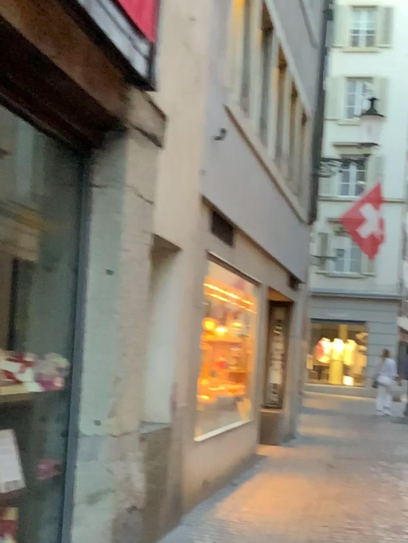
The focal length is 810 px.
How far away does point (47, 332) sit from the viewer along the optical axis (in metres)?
4.65

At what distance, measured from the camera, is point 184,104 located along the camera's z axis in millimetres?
5077

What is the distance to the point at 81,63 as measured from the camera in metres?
3.77

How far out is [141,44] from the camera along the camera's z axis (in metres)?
4.17

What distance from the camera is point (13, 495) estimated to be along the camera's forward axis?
163 inches

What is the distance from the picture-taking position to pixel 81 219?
4.69 meters

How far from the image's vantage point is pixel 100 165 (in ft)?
15.4

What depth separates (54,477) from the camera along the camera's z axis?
4396 mm

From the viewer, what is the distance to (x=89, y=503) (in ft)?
14.9
